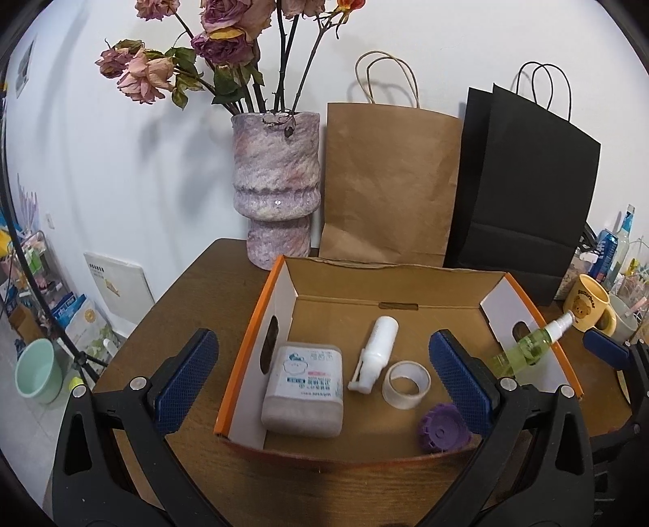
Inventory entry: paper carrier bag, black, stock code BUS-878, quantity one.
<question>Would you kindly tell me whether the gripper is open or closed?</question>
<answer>The gripper is open, with its jaws spread apart.</answer>
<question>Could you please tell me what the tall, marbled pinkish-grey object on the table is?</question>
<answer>A flower vase</answer>
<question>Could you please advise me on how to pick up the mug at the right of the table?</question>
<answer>Grip it gently by its handle or sides and keep it upright in case it holds something.</answer>
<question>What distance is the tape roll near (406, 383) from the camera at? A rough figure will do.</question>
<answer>about 23 cm</answer>
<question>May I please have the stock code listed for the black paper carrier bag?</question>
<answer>BUS-878</answer>
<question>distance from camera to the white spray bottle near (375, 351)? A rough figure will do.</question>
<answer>about 23 cm</answer>
